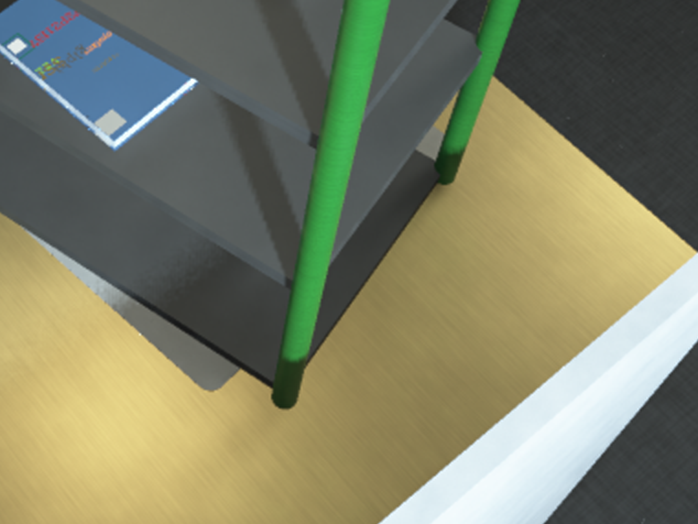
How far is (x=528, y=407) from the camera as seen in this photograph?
0.855m

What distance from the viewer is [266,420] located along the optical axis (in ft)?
3.331

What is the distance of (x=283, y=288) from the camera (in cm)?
105.8

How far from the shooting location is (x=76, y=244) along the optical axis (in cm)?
105.3

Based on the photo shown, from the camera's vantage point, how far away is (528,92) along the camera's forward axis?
6.821 ft

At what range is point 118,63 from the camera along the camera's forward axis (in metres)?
0.918

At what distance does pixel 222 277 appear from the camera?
105.5 centimetres

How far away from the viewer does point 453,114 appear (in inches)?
41.76

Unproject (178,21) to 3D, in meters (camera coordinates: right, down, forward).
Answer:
(-0.100, -0.143, 0.742)

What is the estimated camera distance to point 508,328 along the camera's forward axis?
108.2 centimetres

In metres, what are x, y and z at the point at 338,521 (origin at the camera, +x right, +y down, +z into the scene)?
(-0.009, 0.197, 0.984)
